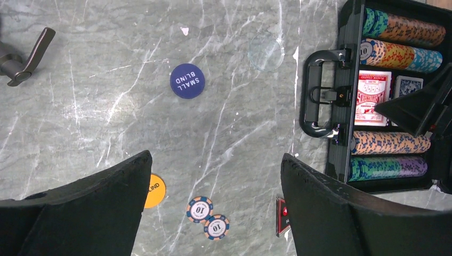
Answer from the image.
the blue button seen at [187, 80] fingertip range	19 cm.
lateral correction for the black handle seen at [327, 55]	Right.
the black handle seen at [327, 55] approach depth from the gripper tips	23 cm.
